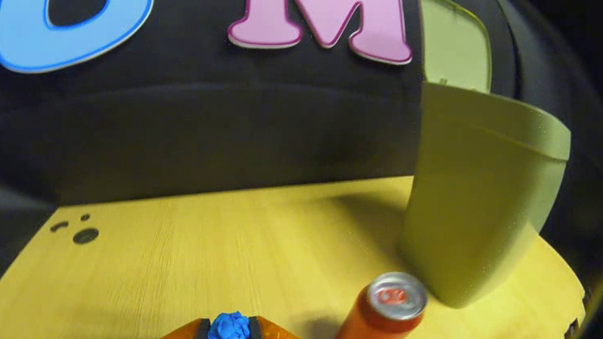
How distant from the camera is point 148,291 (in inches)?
9.83

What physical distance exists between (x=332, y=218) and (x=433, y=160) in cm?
23.1

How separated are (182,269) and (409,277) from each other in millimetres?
287

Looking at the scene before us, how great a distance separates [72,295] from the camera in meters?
0.201

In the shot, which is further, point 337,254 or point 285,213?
point 285,213

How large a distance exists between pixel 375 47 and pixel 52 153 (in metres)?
0.632

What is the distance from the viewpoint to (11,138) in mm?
239

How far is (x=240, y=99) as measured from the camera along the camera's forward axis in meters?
0.405

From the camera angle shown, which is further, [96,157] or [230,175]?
[230,175]

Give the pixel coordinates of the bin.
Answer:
(474,200)

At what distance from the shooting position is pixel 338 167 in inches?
22.50

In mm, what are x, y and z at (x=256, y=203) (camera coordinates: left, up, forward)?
(88, -77, 506)

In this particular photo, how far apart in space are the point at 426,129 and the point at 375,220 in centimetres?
23.1

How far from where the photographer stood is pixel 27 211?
0.320 metres

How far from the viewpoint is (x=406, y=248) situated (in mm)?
378

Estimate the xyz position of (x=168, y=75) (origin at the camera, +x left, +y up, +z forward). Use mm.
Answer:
(187, 172, 336)

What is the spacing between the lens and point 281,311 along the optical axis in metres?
0.261

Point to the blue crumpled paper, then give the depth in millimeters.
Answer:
(227, 336), 99 millimeters

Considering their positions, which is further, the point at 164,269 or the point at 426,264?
the point at 426,264
